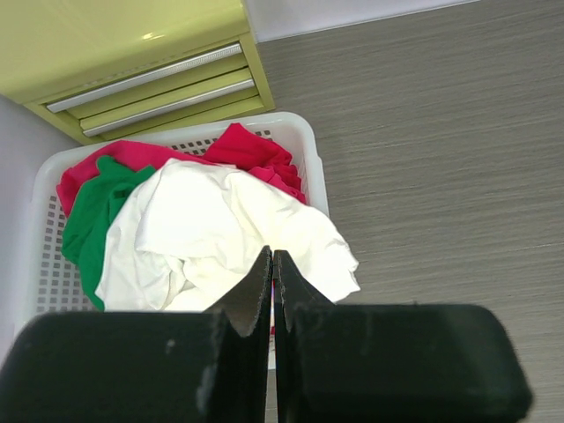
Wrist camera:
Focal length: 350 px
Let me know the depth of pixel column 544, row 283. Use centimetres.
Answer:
39.1 centimetres
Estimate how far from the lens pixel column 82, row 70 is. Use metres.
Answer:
0.362 metres
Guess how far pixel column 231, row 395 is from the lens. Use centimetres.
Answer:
4.5 centimetres
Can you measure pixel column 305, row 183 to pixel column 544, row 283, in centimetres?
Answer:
29.7 centimetres
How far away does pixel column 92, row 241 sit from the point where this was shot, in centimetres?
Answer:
38.3 centimetres
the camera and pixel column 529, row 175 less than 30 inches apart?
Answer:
yes
